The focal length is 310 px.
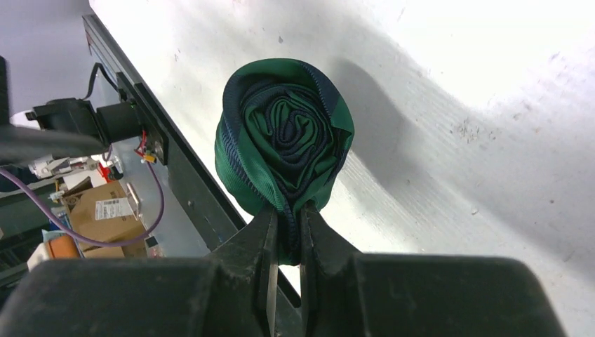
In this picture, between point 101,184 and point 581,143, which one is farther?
point 101,184

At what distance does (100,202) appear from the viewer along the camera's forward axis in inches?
41.99

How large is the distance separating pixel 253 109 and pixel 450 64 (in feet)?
0.304

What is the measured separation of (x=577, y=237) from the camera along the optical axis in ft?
0.408

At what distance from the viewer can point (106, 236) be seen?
1008 millimetres

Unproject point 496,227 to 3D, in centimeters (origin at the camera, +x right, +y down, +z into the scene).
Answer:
(9.9, 2.9, 14.8)

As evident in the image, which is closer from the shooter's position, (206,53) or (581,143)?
(581,143)

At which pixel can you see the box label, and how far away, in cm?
[107, 210], 105.8 cm

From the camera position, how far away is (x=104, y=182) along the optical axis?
3.696 ft

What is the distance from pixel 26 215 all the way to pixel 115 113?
3.183m

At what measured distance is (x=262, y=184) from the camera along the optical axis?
126 millimetres

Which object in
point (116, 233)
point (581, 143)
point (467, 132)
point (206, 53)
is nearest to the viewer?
point (581, 143)

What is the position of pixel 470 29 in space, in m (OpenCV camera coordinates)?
(0.075, -0.059, 0.128)

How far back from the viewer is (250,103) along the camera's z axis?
14.0cm

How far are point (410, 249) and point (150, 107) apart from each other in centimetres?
45.9

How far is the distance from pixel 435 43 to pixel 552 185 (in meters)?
0.079

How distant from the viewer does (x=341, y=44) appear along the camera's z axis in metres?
0.180

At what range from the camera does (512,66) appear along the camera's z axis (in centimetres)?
12.2

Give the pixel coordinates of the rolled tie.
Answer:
(284, 137)
